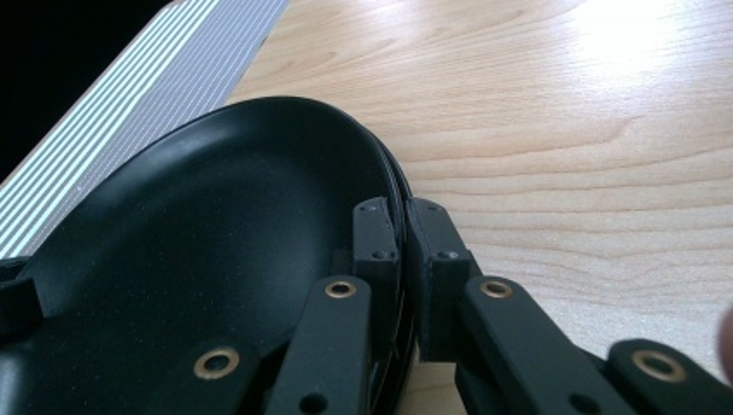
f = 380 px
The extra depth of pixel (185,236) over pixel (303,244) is 0.03 m.
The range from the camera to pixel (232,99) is 0.32 m.
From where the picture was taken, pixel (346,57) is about 0.28 m away.
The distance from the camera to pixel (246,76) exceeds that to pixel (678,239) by 0.21 m.
